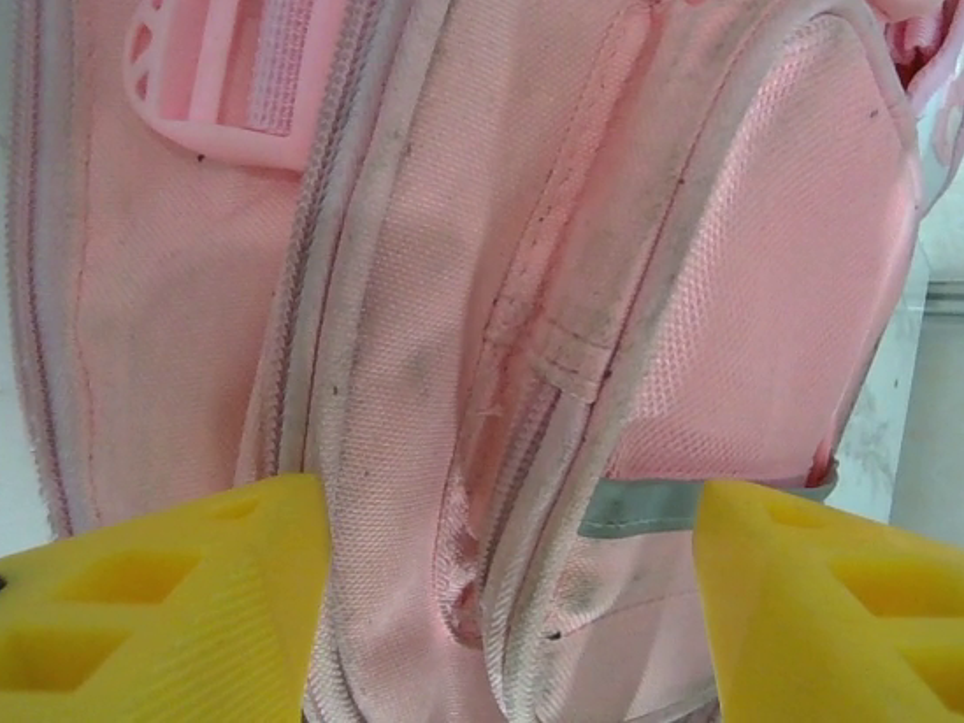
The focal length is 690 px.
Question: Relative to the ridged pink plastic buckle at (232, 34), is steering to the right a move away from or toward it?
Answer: Away from.

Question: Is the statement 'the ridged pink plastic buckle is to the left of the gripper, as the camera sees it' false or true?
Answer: True.

